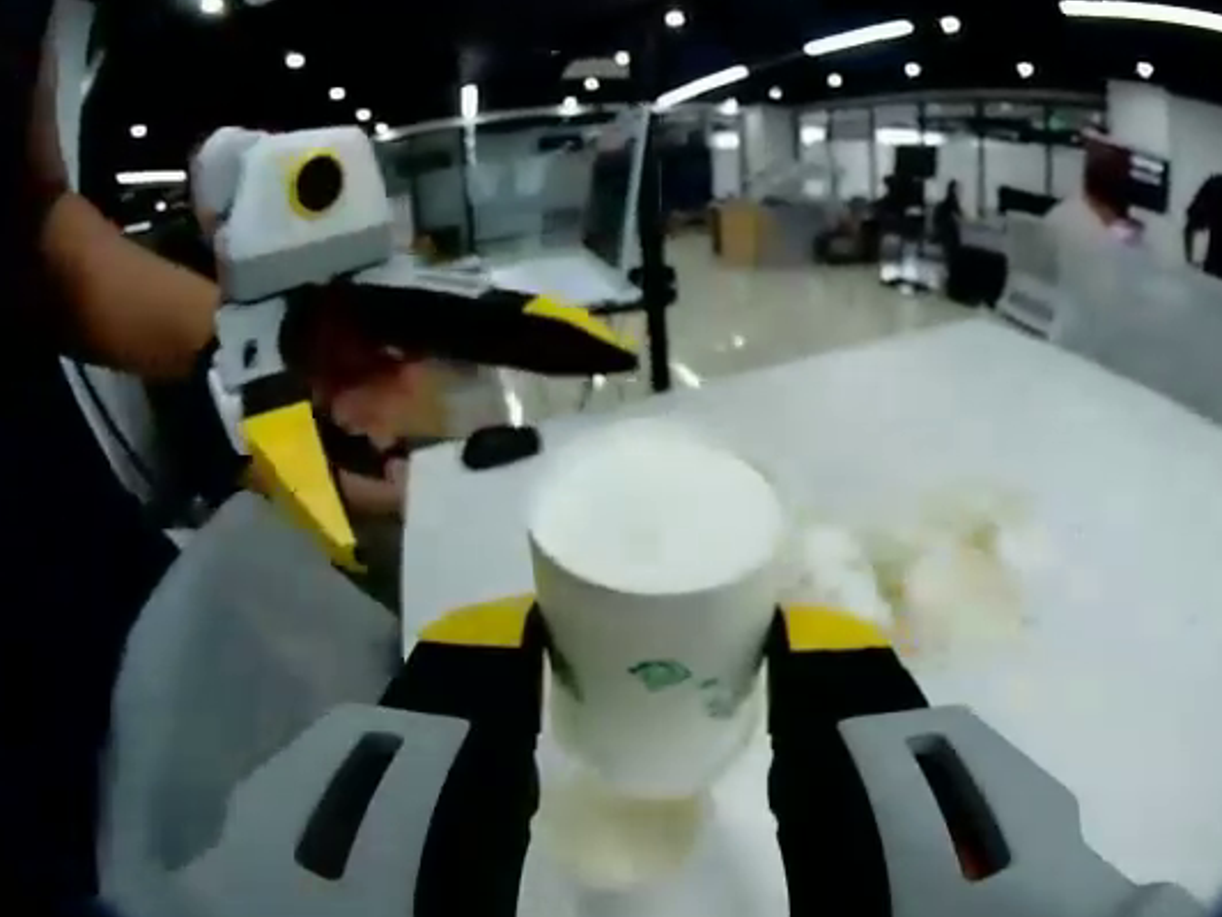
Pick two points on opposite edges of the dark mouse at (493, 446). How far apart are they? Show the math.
Physical size ≈ 9.5 cm
Edge pixels: (463, 454), (539, 435)
Size in the image = √((539 − 463)² + (454 − 435)²) = 78 px
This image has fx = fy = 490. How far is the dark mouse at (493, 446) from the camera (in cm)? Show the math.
Distance = focal length × physical size / size in the image = 490 × 9.5 / 78 = 59.7 cm
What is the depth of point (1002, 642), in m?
0.200
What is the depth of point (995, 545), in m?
0.249
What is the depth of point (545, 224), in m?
5.792
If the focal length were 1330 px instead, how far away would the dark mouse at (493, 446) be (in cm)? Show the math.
Distance = focal length × physical size / size in the image = 1330 × 9.5 / 78 = 162.0 cm
